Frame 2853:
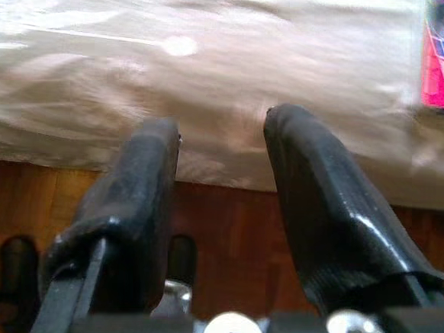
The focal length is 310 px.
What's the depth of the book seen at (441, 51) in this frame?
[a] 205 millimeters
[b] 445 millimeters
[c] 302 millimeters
c
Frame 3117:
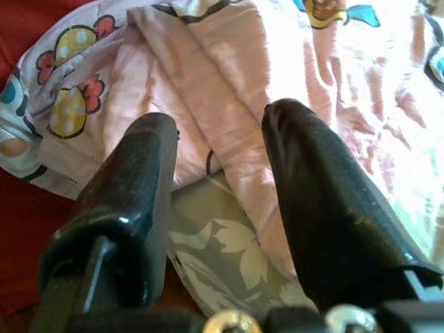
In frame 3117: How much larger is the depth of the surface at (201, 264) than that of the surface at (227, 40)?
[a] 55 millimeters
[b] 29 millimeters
a
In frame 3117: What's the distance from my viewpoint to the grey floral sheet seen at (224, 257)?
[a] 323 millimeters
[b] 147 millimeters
a
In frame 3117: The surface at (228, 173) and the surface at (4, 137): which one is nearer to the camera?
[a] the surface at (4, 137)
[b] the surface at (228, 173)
b
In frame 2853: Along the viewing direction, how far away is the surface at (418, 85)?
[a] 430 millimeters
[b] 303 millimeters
b
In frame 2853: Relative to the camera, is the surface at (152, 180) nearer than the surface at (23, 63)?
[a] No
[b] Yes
b
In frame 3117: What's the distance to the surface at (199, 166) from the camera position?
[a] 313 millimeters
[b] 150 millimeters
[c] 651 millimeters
a
